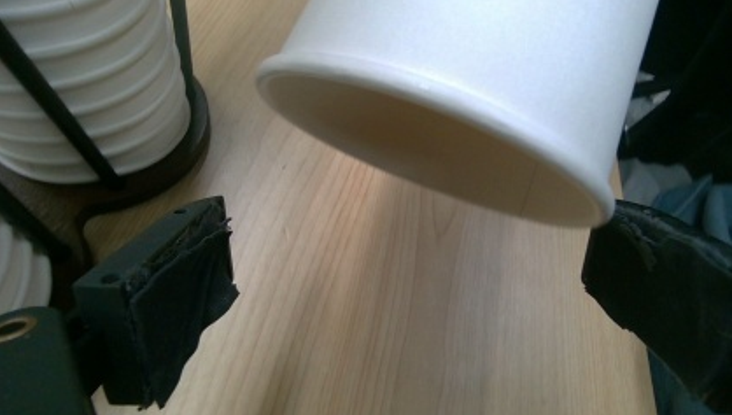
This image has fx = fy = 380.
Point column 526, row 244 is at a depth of 8.8 in.
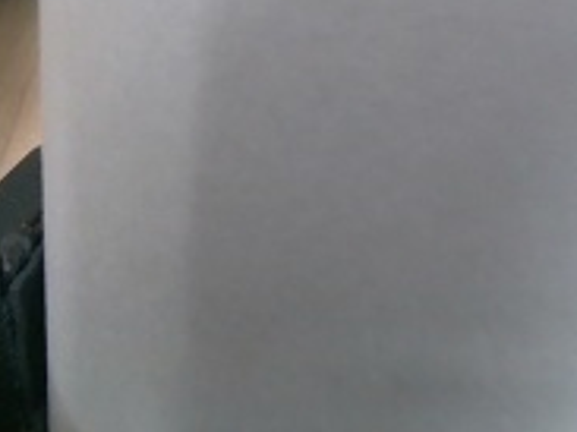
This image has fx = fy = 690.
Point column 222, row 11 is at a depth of 1.8 in.
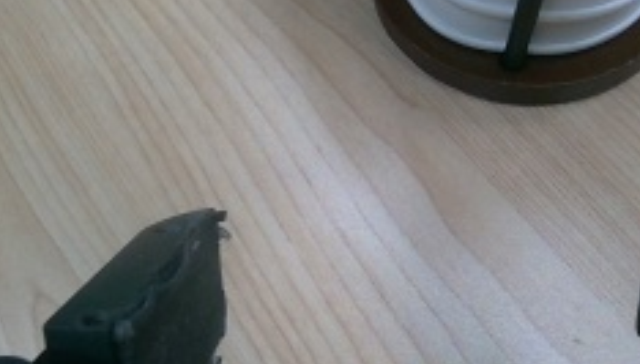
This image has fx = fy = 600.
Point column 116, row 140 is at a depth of 8.1 in.
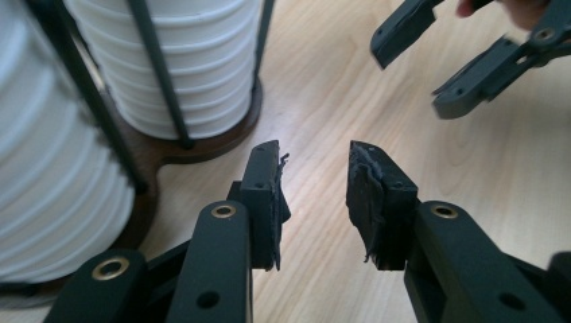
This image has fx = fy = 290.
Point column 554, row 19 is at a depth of 4.6 in.
